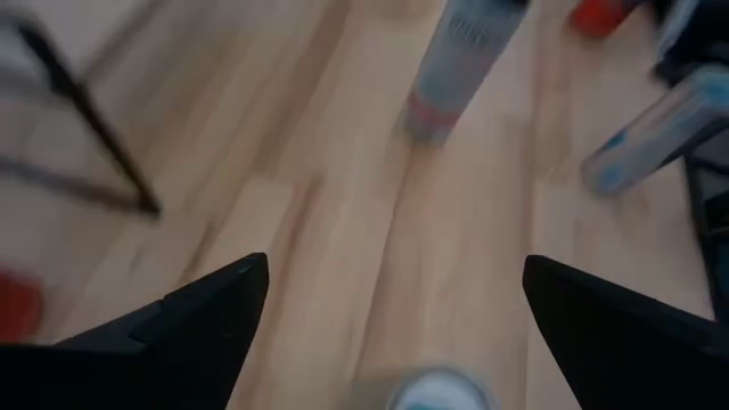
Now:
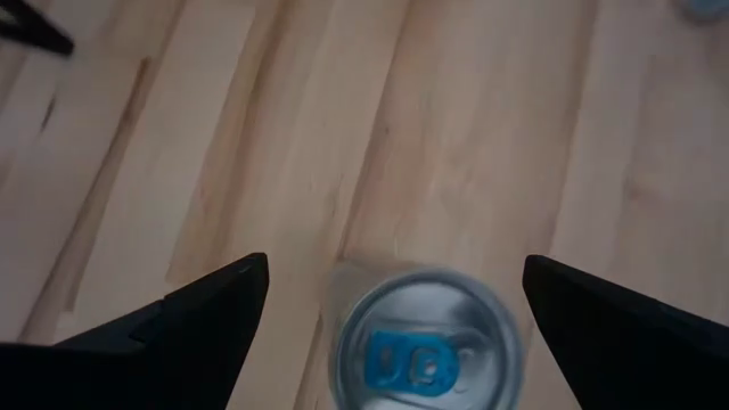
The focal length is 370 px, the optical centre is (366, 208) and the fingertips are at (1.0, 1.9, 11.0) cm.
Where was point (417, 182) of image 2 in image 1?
[415, 313]
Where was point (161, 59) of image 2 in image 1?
[223, 225]
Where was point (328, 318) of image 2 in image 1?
out of view
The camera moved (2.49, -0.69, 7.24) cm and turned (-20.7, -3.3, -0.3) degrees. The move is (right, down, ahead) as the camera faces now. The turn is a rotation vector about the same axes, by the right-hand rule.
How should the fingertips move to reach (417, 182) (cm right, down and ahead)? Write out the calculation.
Match in image 1: (415, 313)
Lens distortion: small
Without the rotation = (415, 313) rotated by (20.7, 3.3, 0.3) degrees = (435, 177)
Parallax in x = 435 - 417 = 18 px
Pixels from centre = 435 - 366 = 69 px
Depth = (focal length * move right - pixels from centre * move ahead) / parallax = (370 * 2.49 - 69 * 7.24) / 18 = (921.3 - 499.56) / 18 = 421.74 / 18 = 23.4 cm
Right of the camera = (x - centre x) * depth / focal length = (417 - 366) * 23.4 / 370 = 3.2 cm
Down from the camera = (y - centre y) * depth / focal length = (182 - 208) * 23.4 / 370 = -1.6 cm
Offset = (right, down, depth) - fingertips = (3.2, -1.6, 23.4) - (1.0, 1.9, 11.0) = (2.2, -3.5, 12.4) cm
Would closing now pinch that exact spot? no
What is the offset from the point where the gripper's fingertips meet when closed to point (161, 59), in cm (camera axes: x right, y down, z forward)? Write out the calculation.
Match in image 1: (223, 225)
Lens distortion: small
Without the rotation = (223, 225) rotated by (20.7, 3.3, 0.3) degrees = (241, 88)
Parallax in x = 241 - 161 = 80 px
Pixels from centre = 241 - 366 = -125 px
Depth = (focal length * move right - pixels from centre * move ahead) / parallax = (370 * 2.49 - (-125) * 7.24) / 80 = (921.3 - (-905)) / 80 = 1826.3 / 80 = 22.8 cm
Right of the camera: about -12.8 cm
Down from the camera: about -9.3 cm
Offset = (right, down, depth) - fingertips = (-12.8, -9.3, 22.8) - (1.0, 1.9, 11.0) = (-13.8, -11.2, 11.8) cm
Would closing now pinch that exact spot? no
